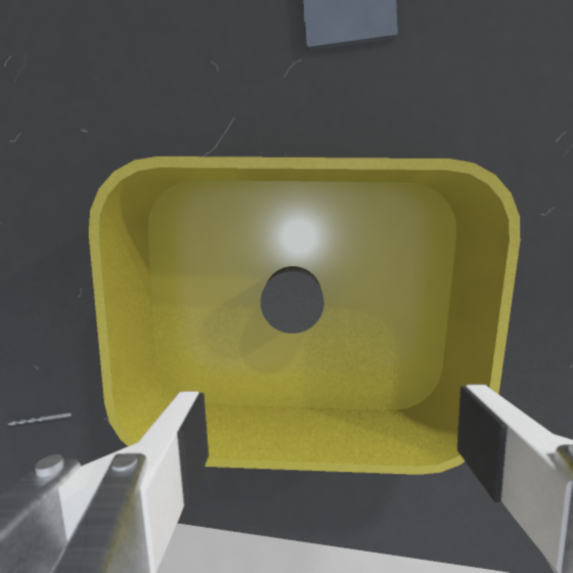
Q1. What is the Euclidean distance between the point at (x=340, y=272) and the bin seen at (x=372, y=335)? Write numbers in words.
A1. five centimetres

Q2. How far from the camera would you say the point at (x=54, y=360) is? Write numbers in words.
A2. twenty-seven centimetres

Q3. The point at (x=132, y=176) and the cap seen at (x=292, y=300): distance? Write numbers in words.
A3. eleven centimetres

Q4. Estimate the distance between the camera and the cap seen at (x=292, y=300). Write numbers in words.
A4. twenty-two centimetres

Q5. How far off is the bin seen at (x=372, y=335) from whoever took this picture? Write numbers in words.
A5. twenty-five centimetres

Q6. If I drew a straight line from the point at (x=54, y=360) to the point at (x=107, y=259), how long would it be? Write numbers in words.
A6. thirteen centimetres

